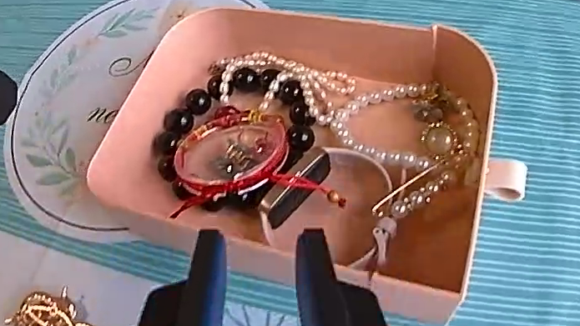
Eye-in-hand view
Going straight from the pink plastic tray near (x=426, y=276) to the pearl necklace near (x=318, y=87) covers 12 cm.
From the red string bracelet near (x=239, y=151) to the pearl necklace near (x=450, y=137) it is 11 cm.
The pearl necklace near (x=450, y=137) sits 24 cm from the camera.
